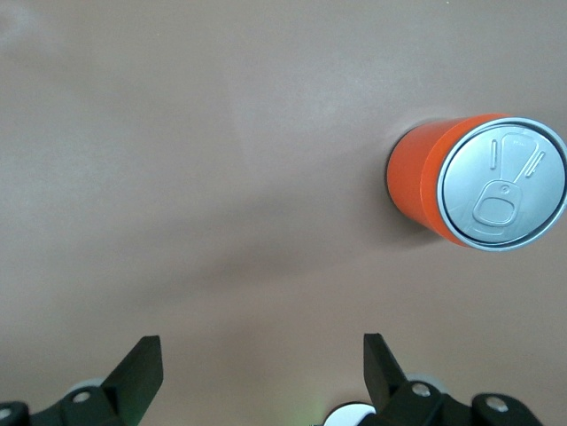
<question>how far do the fingers have to go forward to get to the can at (x=479, y=179)</question>
<answer>Around 25.8 cm</answer>
<question>which way to nudge the arm for the can at (x=479, y=179), left or right</question>
<answer>Right</answer>
